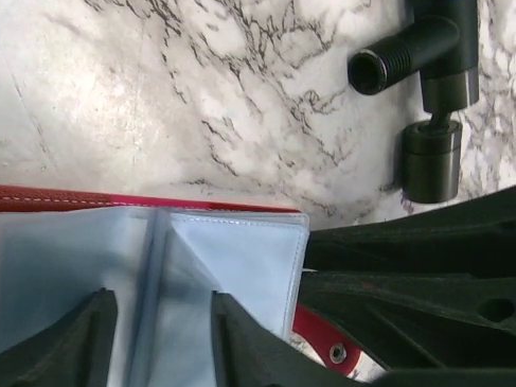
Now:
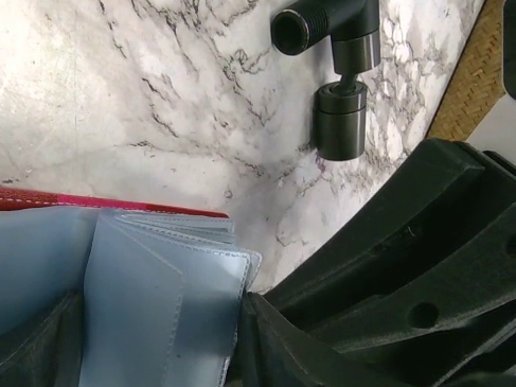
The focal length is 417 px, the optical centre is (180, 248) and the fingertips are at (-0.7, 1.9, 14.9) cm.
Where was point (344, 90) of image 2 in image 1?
[435, 130]
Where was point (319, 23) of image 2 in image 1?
[400, 64]
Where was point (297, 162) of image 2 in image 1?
[377, 203]
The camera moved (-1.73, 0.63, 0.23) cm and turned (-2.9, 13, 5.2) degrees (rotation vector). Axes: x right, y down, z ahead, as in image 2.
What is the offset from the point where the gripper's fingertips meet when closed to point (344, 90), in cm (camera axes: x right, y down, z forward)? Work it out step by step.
Match in image 1: (435, 130)
Lens distortion: small
With the camera's turn undone = (435, 130) rotated by (2.9, -13, -5.2) degrees = (311, 103)
Disparity in x = 311 - 344 = -33 px
Pixels from centre = 311 - 180 = 131 px
Depth = (focal length * move right - pixels from centre * move ahead) / disparity = (417 * (-1.73) - 131 * 0.23) / (-33) = (-721.41 - 30.13) / (-33) = -751.54 / (-33) = 22.8 cm
Right of the camera = (x - centre x) * depth / focal length = (344 - 180) * 22.8 / 417 = 9.0 cm
Down from the camera = (y - centre y) * depth / focal length = (90 - 248) * 22.8 / 417 = -8.6 cm
From the fingertips = (right, down, depth) - fingertips = (9.0, -8.6, 22.8) - (-0.7, 1.9, 14.9) = (9.7, -10.5, 7.9) cm
Between the fingers? no
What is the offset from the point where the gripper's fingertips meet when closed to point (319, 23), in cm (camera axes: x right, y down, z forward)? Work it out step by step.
Match in image 1: (400, 64)
Lens distortion: small
With the camera's turn undone = (400, 64) rotated by (2.9, -13, -5.2) degrees = (277, 41)
Disparity in x = 277 - 319 = -42 px
Pixels from centre = 277 - 180 = 97 px
Depth = (focal length * move right - pixels from centre * move ahead) / disparity = (417 * (-1.73) - 97 * 0.23) / (-42) = (-721.41 - 22.31) / (-42) = -743.72 / (-42) = 17.7 cm
Right of the camera ~ 6.0 cm
Down from the camera ~ -9.7 cm
From the fingertips = (right, down, depth) - fingertips = (6.0, -9.7, 17.7) - (-0.7, 1.9, 14.9) = (6.7, -11.6, 2.8) cm
Between the fingers? no
